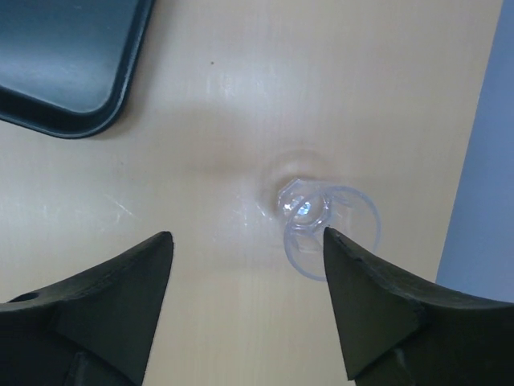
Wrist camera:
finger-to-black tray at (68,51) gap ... 18.2 centimetres
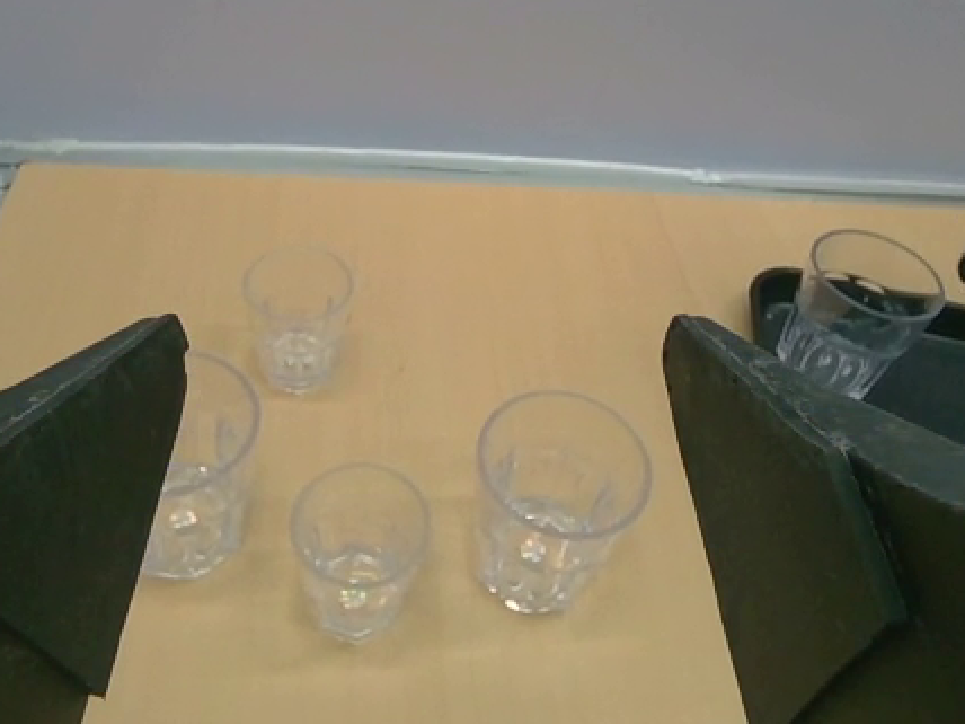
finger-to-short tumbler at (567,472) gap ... 33.7 centimetres
